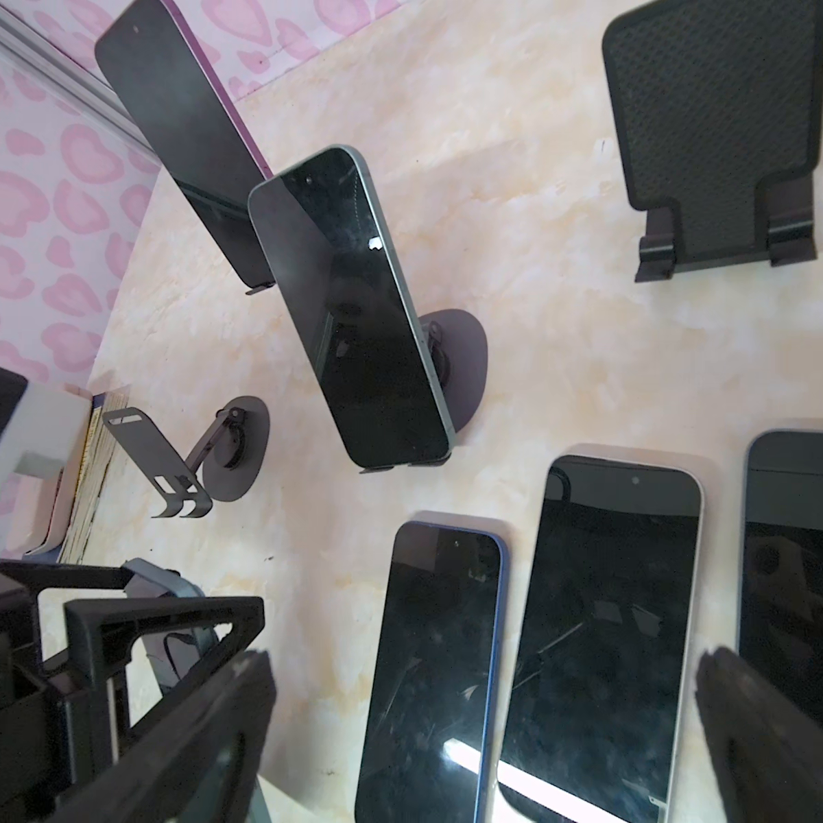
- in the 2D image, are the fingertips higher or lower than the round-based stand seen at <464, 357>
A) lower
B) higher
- A)
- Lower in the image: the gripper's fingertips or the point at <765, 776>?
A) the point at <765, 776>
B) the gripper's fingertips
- A)
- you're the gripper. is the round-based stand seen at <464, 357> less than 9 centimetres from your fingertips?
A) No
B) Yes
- A)
